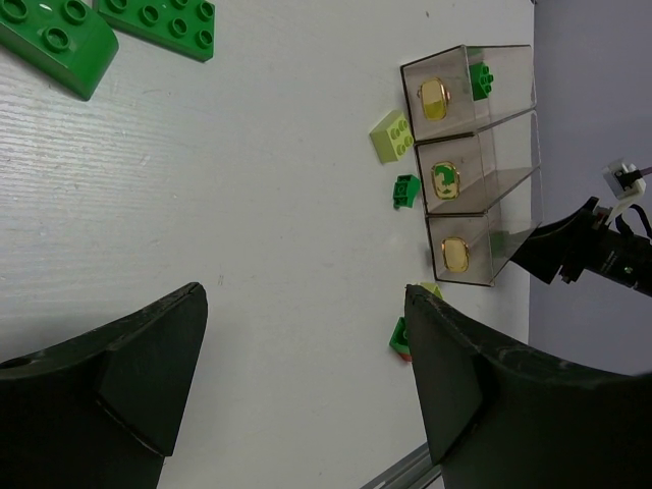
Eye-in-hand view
Input: Someone faces the lens and wants the small green brick at (392,140). Starting from the dark green lego at (59,36), which way should they reach, their right or left?
Output: Left
Input: Which side of the small green brick at (392,140) needs a block so the dark green lego at (59,36) can't slide sideways into it, left or right, from the camera's view?
Output: Left
Input: Is `depth(the small green brick at (392,140)) - depth(the dark green lego at (59,36))` negative or positive?
Output: Positive
